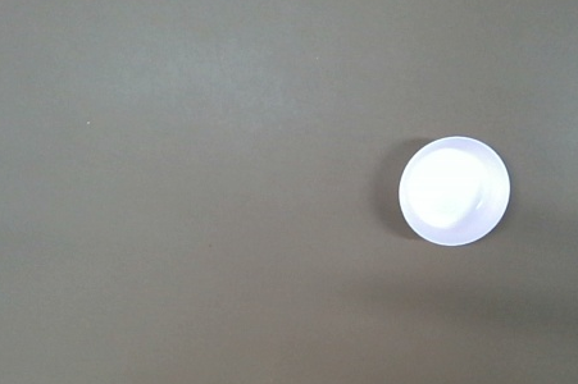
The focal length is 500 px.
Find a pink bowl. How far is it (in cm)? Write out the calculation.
Position in the image: (454, 191)
Opposite edges: (399, 191), (510, 191)
Size in pixels = 510 - 399 = 111 px
True size ~ 12.2 cm
Depth = focal length * true size / size in pixels = 500 * 12.2 / 111 = 55.0 cm
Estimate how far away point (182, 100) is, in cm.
58.8
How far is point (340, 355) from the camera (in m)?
0.648
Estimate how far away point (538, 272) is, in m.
0.603
